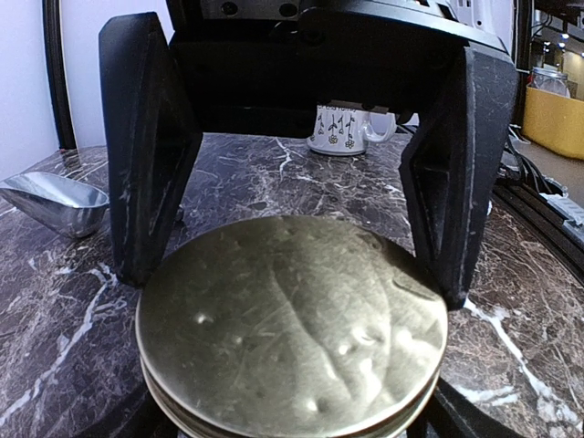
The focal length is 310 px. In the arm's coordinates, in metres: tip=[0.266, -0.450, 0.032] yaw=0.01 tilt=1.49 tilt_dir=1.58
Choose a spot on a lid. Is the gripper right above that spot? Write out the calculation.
Lid: at (290, 326)
Spot straight below the gripper: (291, 386)
Gap right in the picture ≈ 0.001 m
Gap up in the picture ≈ -0.007 m (as if seen from straight overhead; perspective puts the point's pixel above the landing spot)
Picture right, in the arm's axes = (cos(yaw), sin(yaw)) = (cos(0.01), sin(0.01)) = (1.000, 0.010)
Picture up, in the arm's axes = (-sin(yaw), cos(yaw)) = (-0.010, 1.000)
Move = gap right * picture right + gap up * picture up = 0.001 * (1.000, 0.010) + (-0.007) * (-0.010, 1.000) = (0.001, -0.007) m
Goal = tip + move = (0.266, -0.450) + (0.001, -0.007) = (0.267, -0.457) m
Length of the move = sqrt(0.001^2 + (-0.007)^2) = 0.007 m
Lined up (within 0.02 m)? 0.007 < 0.02, so yes
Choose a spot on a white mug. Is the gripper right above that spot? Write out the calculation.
White mug: at (343, 130)
Spot straight below the gripper: (291, 386)
Gap right in the picture ≈ 0.070 m
Gap up in the picture ≈ 0.324 m
Picture right, in the arm's axes = (cos(yaw), sin(yaw)) = (cos(0.01), sin(0.01)) = (1.000, 0.010)
Picture up, in the arm's axes = (-sin(yaw), cos(yaw)) = (-0.010, 1.000)
Move = gap right * picture right + gap up * picture up = 0.070 * (1.000, 0.010) + 0.324 * (-0.010, 1.000) = (0.067, 0.325) m
Goal = tip + move = (0.266, -0.450) + (0.067, 0.325) = (0.333, -0.125) m
Length of the move = sqrt(0.067^2 + 0.325^2) = 0.332 m
Lined up (within 0.02 m)? 0.332 >= 0.02, so no
